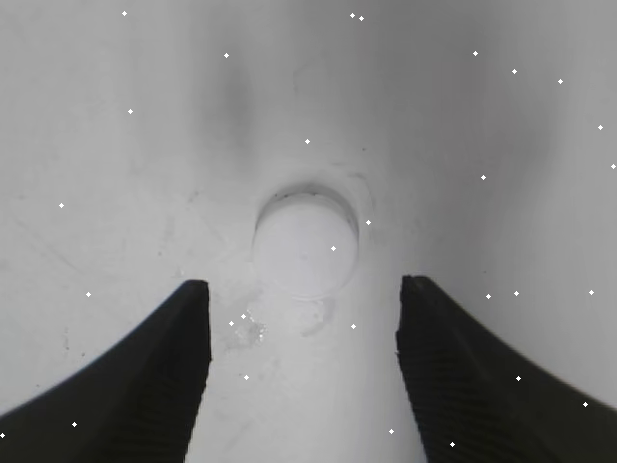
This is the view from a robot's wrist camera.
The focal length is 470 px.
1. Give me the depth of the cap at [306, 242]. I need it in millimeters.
166 mm
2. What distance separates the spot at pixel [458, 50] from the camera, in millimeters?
152 mm
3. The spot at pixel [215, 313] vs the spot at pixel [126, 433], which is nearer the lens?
The spot at pixel [126, 433]
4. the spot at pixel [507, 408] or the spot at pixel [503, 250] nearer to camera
The spot at pixel [507, 408]
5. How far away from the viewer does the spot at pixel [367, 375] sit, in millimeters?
195 mm
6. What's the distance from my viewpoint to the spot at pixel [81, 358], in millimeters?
199 mm
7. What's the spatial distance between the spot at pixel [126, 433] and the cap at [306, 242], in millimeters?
103 mm
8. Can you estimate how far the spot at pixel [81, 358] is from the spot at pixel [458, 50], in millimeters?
188 mm
